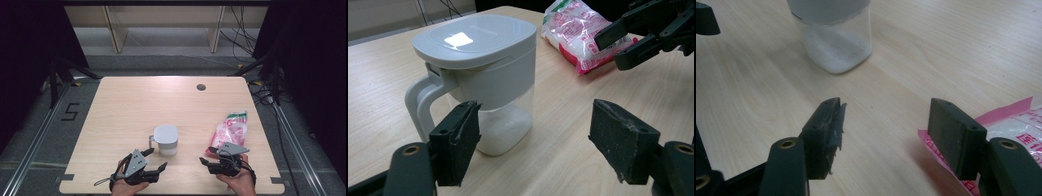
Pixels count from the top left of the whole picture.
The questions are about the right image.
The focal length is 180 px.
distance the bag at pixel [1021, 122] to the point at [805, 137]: 145mm
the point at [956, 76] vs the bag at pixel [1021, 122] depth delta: 82mm
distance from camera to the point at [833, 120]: 85mm
